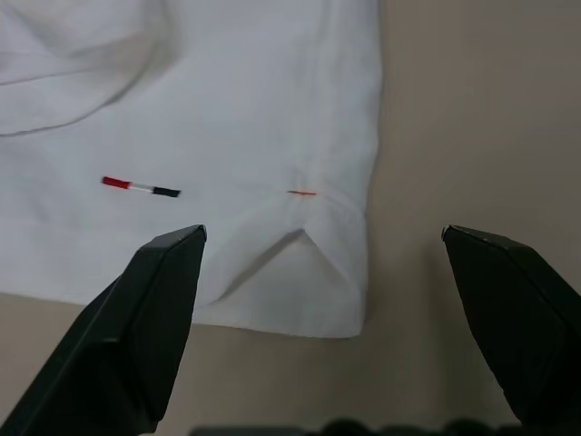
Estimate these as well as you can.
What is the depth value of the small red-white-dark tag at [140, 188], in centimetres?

Close to 14.8 cm.

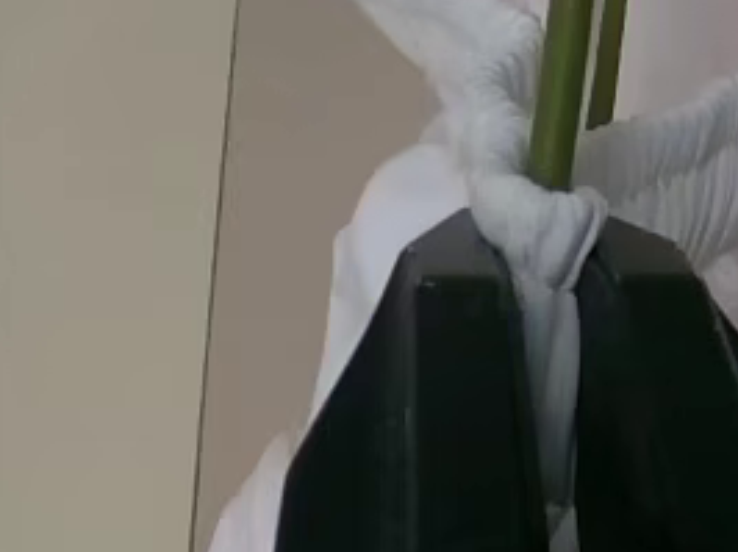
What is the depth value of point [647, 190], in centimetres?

Close to 9.6 cm.

